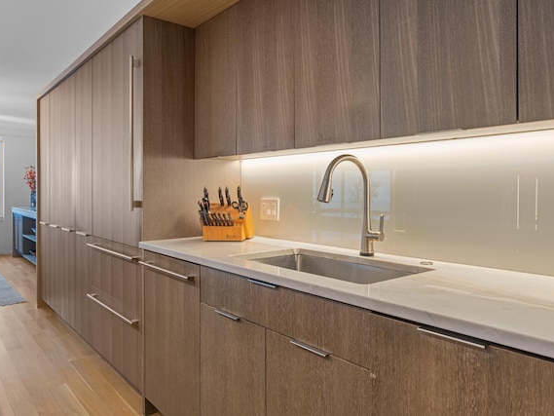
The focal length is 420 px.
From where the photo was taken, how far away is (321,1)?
5.31ft

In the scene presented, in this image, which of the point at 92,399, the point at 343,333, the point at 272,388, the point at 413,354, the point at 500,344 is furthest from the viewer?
the point at 92,399

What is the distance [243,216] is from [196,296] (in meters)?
0.60

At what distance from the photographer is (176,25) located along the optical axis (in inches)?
92.4

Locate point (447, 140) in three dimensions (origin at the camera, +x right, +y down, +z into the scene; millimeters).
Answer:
(638, -251, 1559)

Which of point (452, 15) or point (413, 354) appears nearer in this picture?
point (413, 354)

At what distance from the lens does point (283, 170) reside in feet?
7.52

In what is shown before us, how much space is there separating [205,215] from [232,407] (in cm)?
98

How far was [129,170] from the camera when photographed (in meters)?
2.35

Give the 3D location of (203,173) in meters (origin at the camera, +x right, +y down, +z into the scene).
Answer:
(-0.42, -0.20, 2.46)

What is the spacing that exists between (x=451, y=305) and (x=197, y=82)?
1909mm

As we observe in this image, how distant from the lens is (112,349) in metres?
2.63

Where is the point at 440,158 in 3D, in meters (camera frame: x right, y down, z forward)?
(0.63, -0.19, 1.59)

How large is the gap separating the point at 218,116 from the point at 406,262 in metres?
1.23

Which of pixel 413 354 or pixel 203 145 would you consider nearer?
pixel 413 354

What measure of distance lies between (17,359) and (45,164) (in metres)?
1.86

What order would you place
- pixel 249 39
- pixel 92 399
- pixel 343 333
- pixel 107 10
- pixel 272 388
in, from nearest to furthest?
1. pixel 343 333
2. pixel 272 388
3. pixel 249 39
4. pixel 92 399
5. pixel 107 10

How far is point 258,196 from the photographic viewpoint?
2.47 meters

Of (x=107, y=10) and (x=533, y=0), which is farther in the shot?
(x=107, y=10)

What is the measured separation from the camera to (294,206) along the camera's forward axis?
2.24 meters

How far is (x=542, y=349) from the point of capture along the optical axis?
0.75 m

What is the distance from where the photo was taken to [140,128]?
226 centimetres

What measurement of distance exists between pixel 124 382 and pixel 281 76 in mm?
2029
